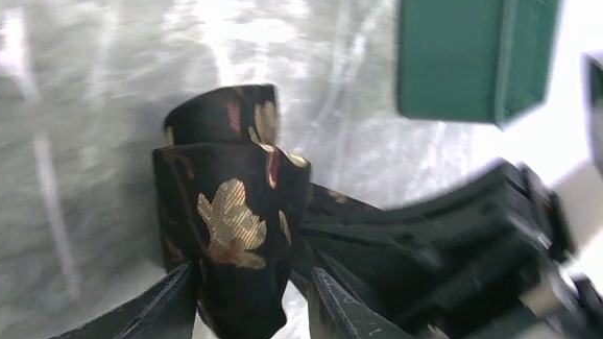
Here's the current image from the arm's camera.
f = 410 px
I'd like the distance from the camera to the green tray at pixel (476, 31).

29.3 cm from the camera.

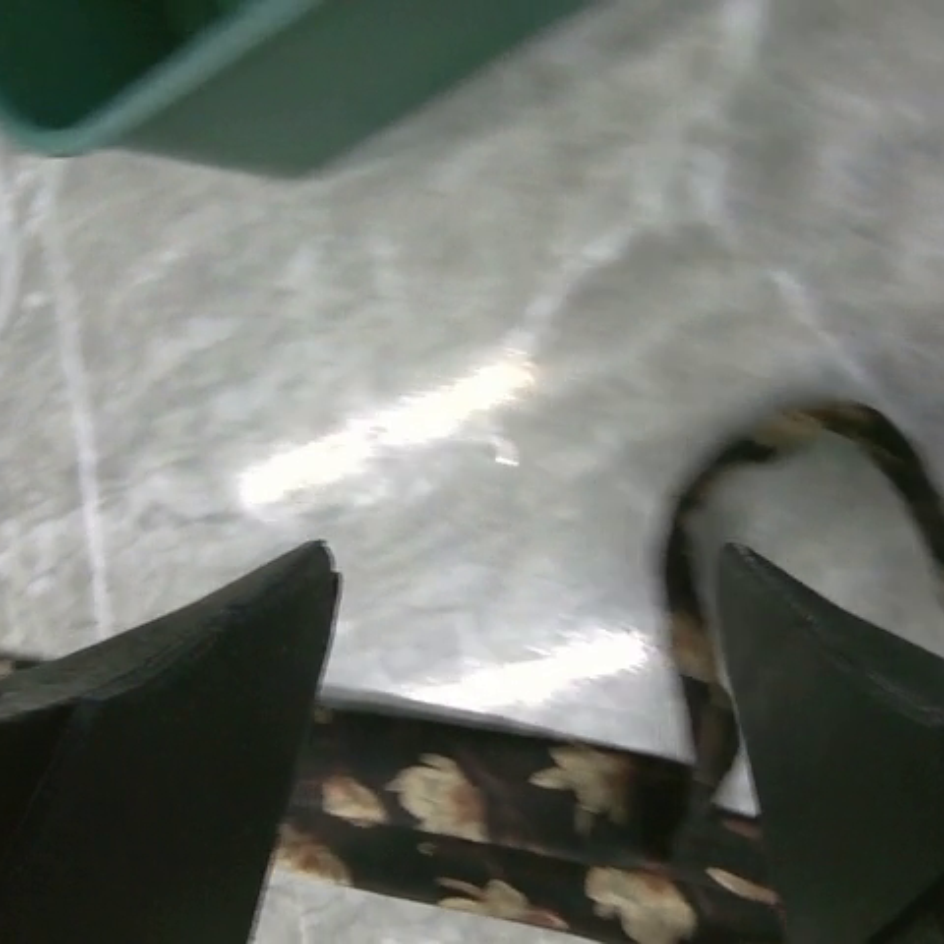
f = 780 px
I'd like the distance from the camera to the green tray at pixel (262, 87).

16.3 cm from the camera.

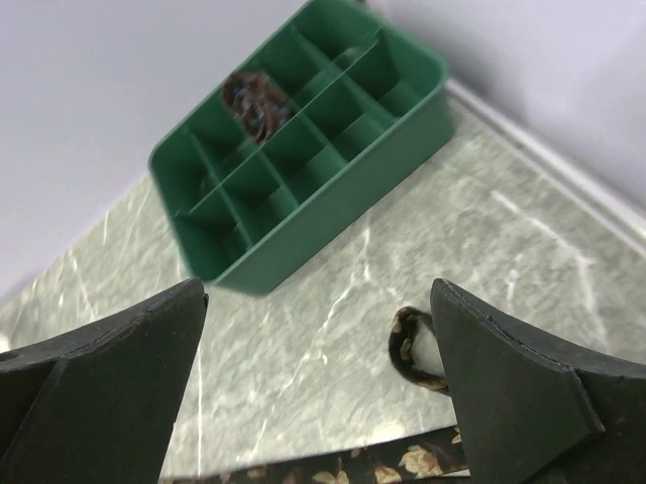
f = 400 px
I'd like the distance from the camera to the green tray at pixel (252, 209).

47.4 cm from the camera.

